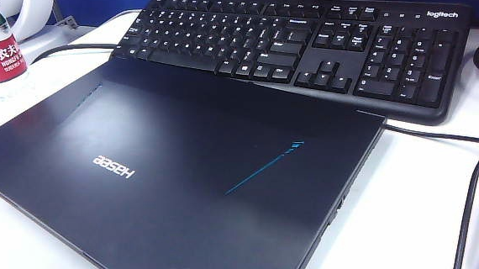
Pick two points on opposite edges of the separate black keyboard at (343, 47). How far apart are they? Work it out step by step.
Real size ~ 43.3 cm
Edge pixels: (140, 13), (459, 67)
Size in pixels = sqrt((459 - 140)**2 + (67 - 13)**2) = 324 px
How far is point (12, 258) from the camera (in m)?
0.314
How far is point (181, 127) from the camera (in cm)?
37.0
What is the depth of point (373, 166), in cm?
32.8
